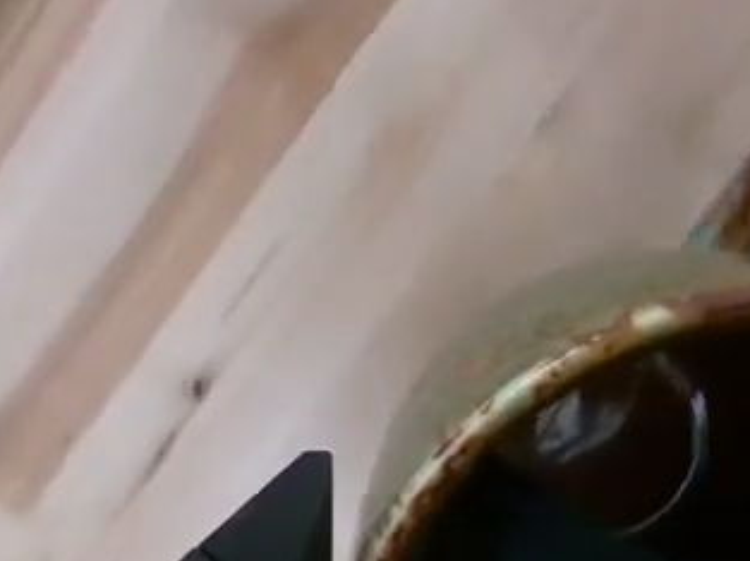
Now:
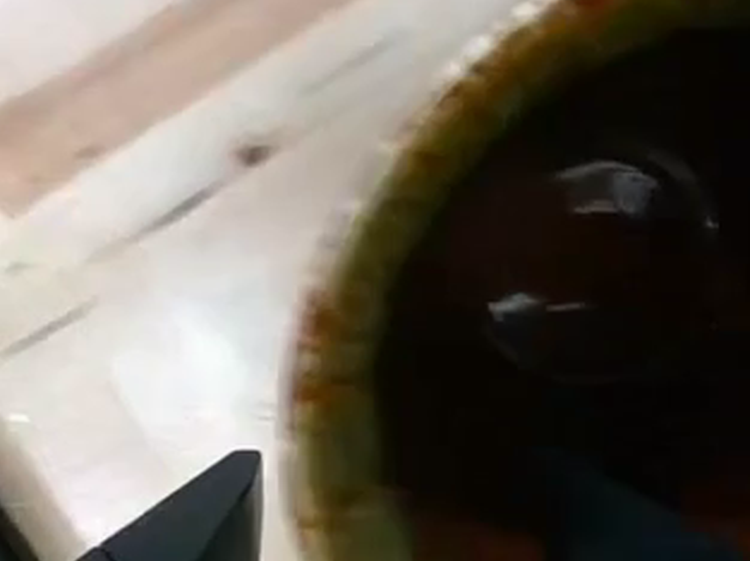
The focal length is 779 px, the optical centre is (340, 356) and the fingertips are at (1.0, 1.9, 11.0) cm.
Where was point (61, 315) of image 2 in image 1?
out of view
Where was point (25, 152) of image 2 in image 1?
[17, 458]
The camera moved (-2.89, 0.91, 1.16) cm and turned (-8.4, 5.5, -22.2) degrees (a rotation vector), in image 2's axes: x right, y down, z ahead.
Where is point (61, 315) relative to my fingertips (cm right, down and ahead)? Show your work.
In image 1: out of view, so can't triangulate
Estimated depth ≈ 20.2 cm
Right of the camera = (x − centre x) × depth / focal length = (61 − 340) × 20.2 / 779 = -7.2 cm
Down from the camera = (y − centre y) × depth / focal length = (315 − 356) × 20.2 / 779 = -1.1 cm
From the fingertips = (right, down, depth) − fingertips = (-7.2, -1.1, 20.2) − (1.0, 1.9, 11.0) = (-8.2, -3.0, 9.2) cm
If I closed now, would that point be between the fingertips? no
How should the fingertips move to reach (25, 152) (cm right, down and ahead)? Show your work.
In image 1: (17, 458)
Lens distortion: small
With the camera's turn undone = (17, 458) rotated by (8.4, -5.5, 22.2) degrees = (-67, 197)
Shift in x = -67 − 25 = -92 px
Pixels from centre = -67 − 340 = -407 px
Depth = (focal length × move right − pixels from centre × move ahead) / shift = (779 × (-2.89) − (-407) × 1.16) / (-92) = (-2251.31 − (-472.12)) / (-92) = -1779.19 / (-92) = 19.3 cm
Right of the camera = (x − centre x) × depth / focal length = (25 − 340) × 19.3 / 779 = -7.8 cm
Down from the camera = (y − centre y) × depth / focal length = (152 − 356) × 19.3 / 779 = -5.1 cm
From the fingertips = (right, down, depth) − fingertips = (-7.8, -5.1, 19.3) − (1.0, 1.9, 11.0) = (-8.8, -7.0, 8.3) cm
If I closed now, would that point be between the fingertips? no
